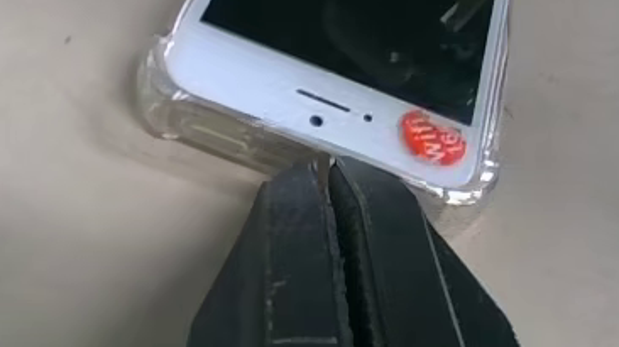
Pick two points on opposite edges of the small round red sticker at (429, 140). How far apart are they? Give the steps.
Actual size ≈ 1.2 cm
Edge pixels: (399, 124), (462, 158)
Apparent size = √((462 - 399)² + (158 - 124)²) = 72 px
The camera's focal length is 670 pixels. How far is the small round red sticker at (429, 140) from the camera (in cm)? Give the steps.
Distance from the camera = focal length × actual size / apparent size = 670 × 1.2 / 72 = 11.2 cm
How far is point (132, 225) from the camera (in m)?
0.102
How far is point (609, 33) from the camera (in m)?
0.152
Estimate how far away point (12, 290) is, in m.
0.090
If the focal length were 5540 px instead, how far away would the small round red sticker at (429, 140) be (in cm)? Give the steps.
Distance from the camera = focal length × actual size / apparent size = 5540 × 1.2 / 72 = 92.3 cm
